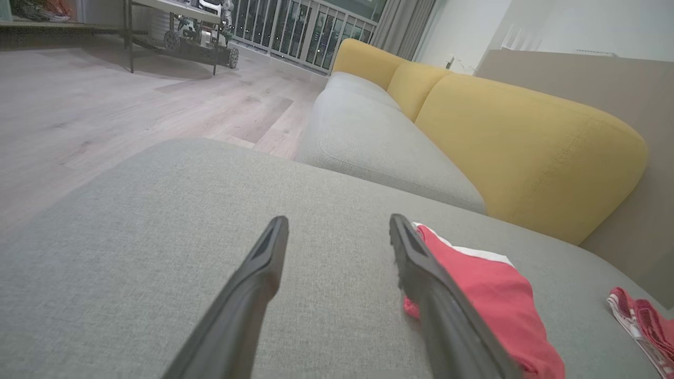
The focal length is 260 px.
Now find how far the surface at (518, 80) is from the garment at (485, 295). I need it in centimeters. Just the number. 152.4
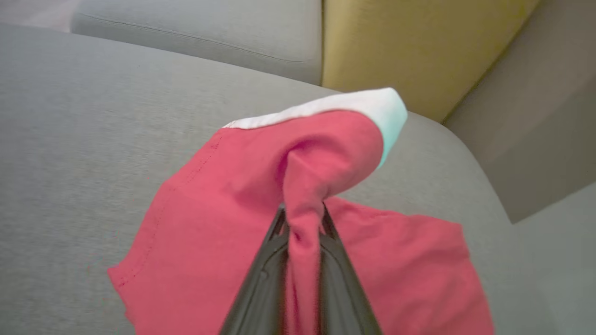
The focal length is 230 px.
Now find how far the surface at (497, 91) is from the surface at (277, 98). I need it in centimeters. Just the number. 44.0
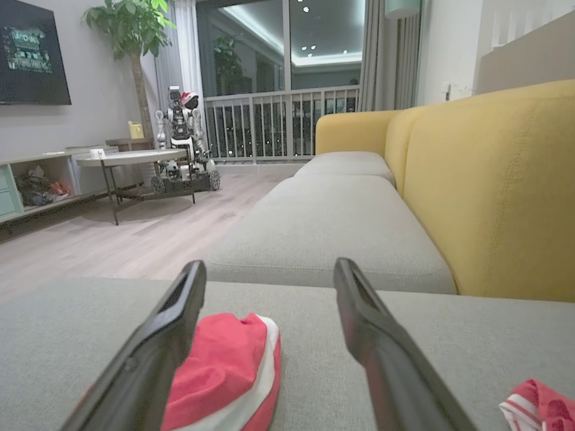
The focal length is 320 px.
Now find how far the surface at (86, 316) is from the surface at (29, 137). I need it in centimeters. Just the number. 273.4
